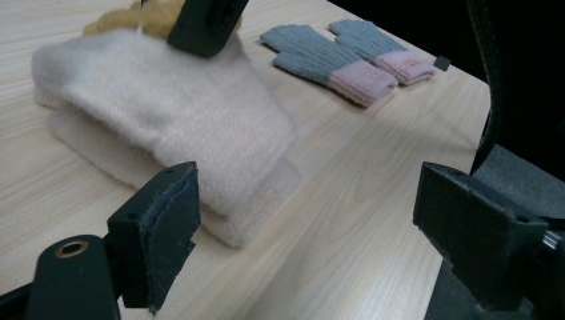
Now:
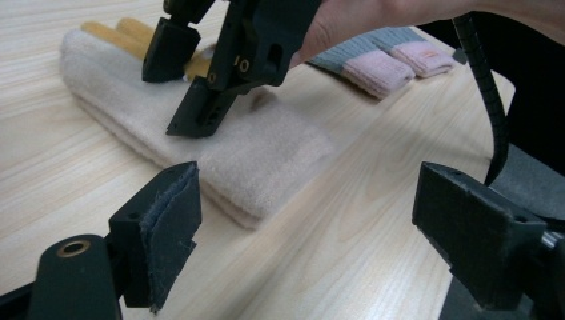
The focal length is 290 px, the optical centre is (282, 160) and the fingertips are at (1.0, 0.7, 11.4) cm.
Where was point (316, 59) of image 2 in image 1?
[303, 71]
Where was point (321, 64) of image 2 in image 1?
[308, 76]
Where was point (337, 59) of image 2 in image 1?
[323, 71]
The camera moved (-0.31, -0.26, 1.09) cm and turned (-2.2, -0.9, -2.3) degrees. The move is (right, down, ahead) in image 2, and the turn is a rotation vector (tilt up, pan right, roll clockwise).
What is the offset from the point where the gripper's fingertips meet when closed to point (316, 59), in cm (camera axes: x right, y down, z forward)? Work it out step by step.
In image 1: (303, 71)
Lens distortion: small
With the camera's turn undone = (303, 71) rotated by (2.2, 0.9, 2.3) degrees = (312, 60)
Shift in x = 312 − 316 = -4 px, too small to triangulate
Depth by eye ≈ 29.0 cm
Right of the camera = (x − centre x) × depth ÷ focal length = (316 − 282) × 29.0 ÷ 290 = 3.4 cm
Down from the camera = (y − centre y) × depth ÷ focal length = (59 − 160) × 29.0 ÷ 290 = -10.1 cm
From the fingertips = (right, down, depth) − fingertips = (3.4, -10.1, 29.0) − (1.0, 0.7, 11.4) = (2.4, -10.8, 17.6) cm
Between the fingers? no
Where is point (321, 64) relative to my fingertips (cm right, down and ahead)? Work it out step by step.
In image 1: (308, 76)
Lens distortion: small
With the camera's turn undone = (308, 76) rotated by (2.2, 0.9, 2.3) degrees = (317, 65)
Shift in x = 317 − 321 = -4 px, too small to triangulate
Depth by eye ≈ 28.9 cm
Right of the camera = (x − centre x) × depth ÷ focal length = (321 − 282) × 28.9 ÷ 290 = 3.9 cm
Down from the camera = (y − centre y) × depth ÷ focal length = (64 − 160) × 28.9 ÷ 290 = -9.6 cm
From the fingertips = (right, down, depth) − fingertips = (3.9, -9.6, 28.9) − (1.0, 0.7, 11.4) = (2.9, -10.3, 17.5) cm
Between the fingers? no
